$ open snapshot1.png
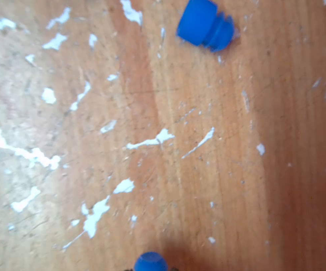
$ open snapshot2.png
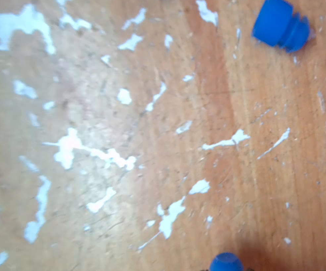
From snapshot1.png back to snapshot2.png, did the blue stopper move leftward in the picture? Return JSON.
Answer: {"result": "no"}
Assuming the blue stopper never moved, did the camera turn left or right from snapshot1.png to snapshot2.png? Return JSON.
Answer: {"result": "left"}
